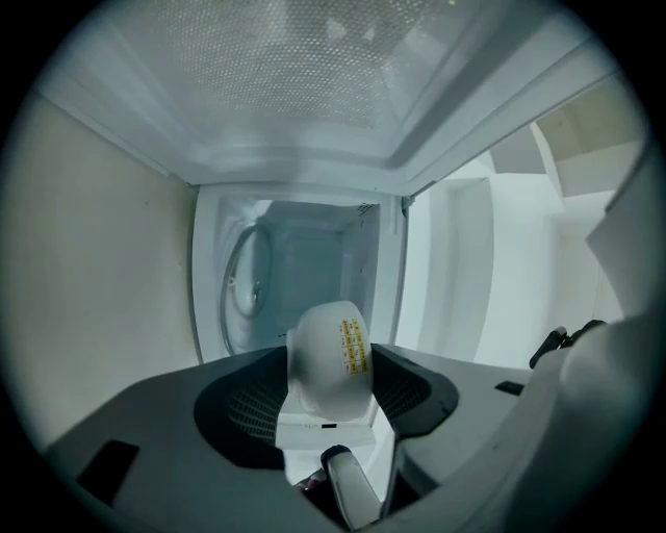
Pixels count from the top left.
Tell me if the spot at pixel (x=468, y=192) is farther away than the point at (x=329, y=359). Write 1 for yes and 0 for no. -> 1
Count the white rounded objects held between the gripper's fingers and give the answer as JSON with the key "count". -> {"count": 1}
Depth estimate for the spot at pixel (x=414, y=278), please. Answer in cm. -> 48.5 cm
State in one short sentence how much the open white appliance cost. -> I can't tell its price from the photo.
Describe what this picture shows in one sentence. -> A fisheye view from a gripper shows it holding a white rounded object with yellow markings in front of an open microwave-like appliance with a round glass plate inside.
